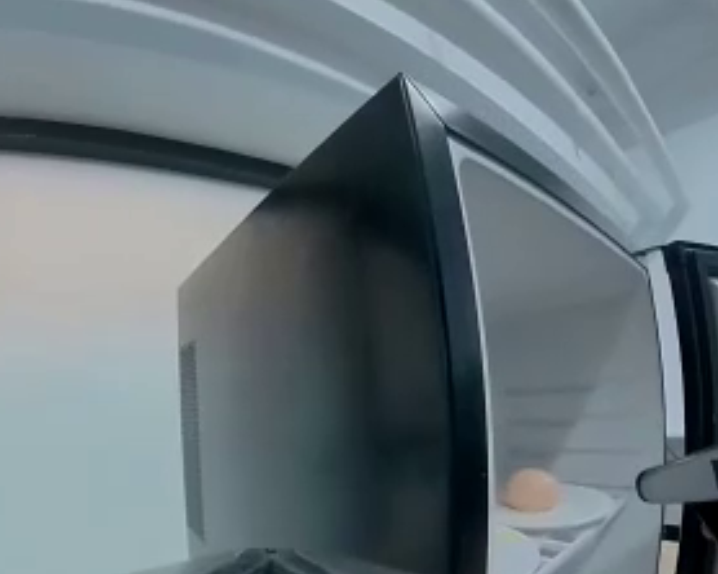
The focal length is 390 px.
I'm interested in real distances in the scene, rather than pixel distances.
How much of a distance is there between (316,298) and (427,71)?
117.6 cm

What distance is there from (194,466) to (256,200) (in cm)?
90.8

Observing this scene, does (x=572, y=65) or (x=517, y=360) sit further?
(x=572, y=65)

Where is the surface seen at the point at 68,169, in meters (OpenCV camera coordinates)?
(-0.689, -0.323, 0.790)

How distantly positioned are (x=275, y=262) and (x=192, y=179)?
906mm

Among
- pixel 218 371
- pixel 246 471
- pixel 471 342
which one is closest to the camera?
pixel 471 342

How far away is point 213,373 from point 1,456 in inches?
26.70

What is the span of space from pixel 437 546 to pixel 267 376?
0.465ft

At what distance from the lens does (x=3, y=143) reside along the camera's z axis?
687mm

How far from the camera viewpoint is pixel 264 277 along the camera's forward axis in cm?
24.3

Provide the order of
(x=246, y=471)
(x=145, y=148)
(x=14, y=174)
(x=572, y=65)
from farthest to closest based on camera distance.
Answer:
(x=572, y=65), (x=145, y=148), (x=14, y=174), (x=246, y=471)

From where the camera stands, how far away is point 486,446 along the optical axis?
0.138 m

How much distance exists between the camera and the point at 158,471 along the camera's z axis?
72.4cm

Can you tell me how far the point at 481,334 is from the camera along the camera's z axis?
0.150 metres

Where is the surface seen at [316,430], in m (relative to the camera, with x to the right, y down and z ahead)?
(-0.020, 0.071, 0.186)

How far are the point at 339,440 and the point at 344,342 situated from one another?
4.6 centimetres

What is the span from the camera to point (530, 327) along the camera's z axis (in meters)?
0.499

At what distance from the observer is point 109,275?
78.8cm

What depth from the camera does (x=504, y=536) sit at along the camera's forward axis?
269mm

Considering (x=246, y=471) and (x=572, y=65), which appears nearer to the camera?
(x=246, y=471)

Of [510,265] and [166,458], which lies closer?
[510,265]

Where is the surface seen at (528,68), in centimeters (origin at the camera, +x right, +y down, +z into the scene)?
(53.9, -67.7, 117.5)

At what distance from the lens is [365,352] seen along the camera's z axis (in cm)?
16.7
